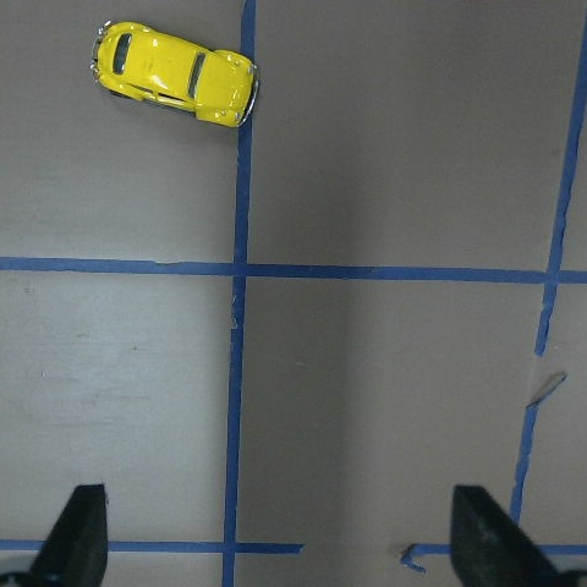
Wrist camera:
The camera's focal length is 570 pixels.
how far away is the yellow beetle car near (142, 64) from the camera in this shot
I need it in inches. Around 14.9 inches.
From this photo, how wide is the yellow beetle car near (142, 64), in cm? Around 4.4 centimetres.
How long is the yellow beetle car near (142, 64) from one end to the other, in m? Around 0.115 metres.
